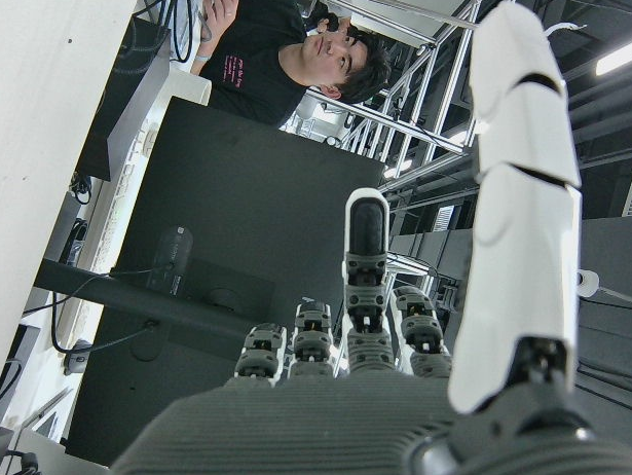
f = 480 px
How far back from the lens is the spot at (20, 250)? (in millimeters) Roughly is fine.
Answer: about 407 mm
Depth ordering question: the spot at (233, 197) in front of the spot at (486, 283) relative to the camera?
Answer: no
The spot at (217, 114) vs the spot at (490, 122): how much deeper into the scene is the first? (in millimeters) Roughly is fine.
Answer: about 570 mm
